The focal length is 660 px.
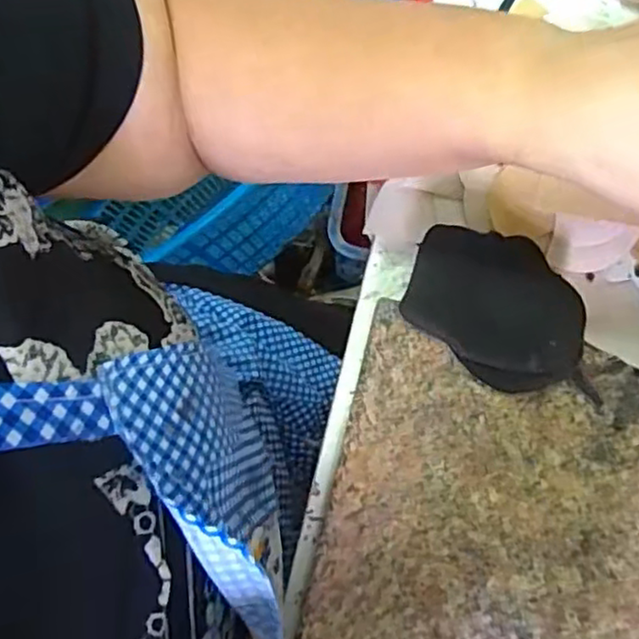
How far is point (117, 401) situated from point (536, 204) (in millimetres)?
312

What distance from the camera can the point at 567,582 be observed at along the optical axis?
1.289ft

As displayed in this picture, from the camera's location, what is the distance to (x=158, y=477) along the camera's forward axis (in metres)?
0.25

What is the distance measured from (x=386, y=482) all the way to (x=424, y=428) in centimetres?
3.9

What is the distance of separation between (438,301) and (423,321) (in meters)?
0.01

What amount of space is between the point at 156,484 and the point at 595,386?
0.28 m

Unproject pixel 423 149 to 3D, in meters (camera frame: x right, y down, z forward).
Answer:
(0.039, -0.063, 0.236)

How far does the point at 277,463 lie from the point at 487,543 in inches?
6.41

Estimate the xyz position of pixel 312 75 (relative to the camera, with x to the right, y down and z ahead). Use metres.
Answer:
(-0.003, -0.094, 0.243)

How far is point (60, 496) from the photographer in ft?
0.72

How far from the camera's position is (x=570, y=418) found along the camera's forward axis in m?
0.41

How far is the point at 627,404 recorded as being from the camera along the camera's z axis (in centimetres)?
40.7

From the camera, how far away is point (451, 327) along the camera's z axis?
389mm

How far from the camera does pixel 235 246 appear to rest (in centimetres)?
84.3

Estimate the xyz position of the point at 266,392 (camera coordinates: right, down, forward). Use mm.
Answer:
(-40, 53, 508)

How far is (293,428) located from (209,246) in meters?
0.36

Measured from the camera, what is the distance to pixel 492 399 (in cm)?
40.8

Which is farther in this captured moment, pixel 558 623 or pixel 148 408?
pixel 558 623

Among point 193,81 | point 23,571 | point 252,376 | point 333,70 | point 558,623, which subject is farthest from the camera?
point 252,376

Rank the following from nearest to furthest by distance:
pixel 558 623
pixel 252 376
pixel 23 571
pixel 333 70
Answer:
pixel 23 571
pixel 333 70
pixel 558 623
pixel 252 376

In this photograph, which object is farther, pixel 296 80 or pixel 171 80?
pixel 171 80

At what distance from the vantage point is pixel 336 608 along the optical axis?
0.39 metres
